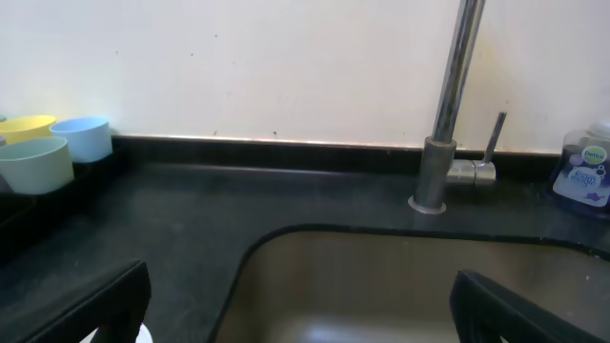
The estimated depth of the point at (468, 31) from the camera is 323 mm.
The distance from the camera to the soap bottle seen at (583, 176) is 406 mm.
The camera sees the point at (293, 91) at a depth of 471 mm.
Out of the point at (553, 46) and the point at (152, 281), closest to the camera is the point at (152, 281).
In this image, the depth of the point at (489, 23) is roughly 414 mm.
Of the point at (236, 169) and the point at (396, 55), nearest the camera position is the point at (396, 55).
